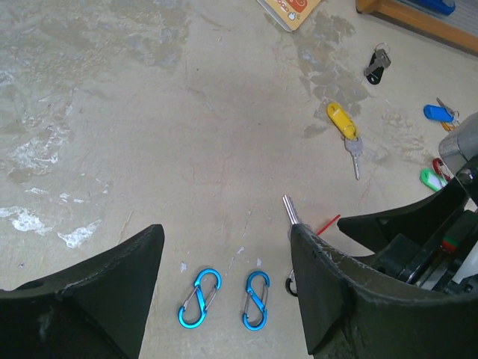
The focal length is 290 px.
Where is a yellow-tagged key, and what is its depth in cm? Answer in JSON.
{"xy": [336, 112], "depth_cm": 33.1}
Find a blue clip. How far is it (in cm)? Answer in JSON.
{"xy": [203, 302], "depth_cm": 24.9}
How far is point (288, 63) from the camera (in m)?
0.32
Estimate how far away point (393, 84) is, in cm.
37.7
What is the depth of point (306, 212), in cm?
30.3
